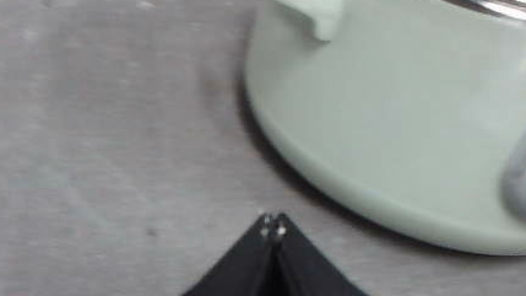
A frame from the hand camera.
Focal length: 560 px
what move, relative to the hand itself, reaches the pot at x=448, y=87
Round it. Right 0.07 m, up 0.00 m, forward 0.10 m
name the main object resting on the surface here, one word pot
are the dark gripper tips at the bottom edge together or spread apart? close together
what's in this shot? A blurry close-up of a pale green pot-like vessel on a grey surface, with dark gripper tips at the bottom edge.
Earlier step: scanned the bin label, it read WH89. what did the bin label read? WH89
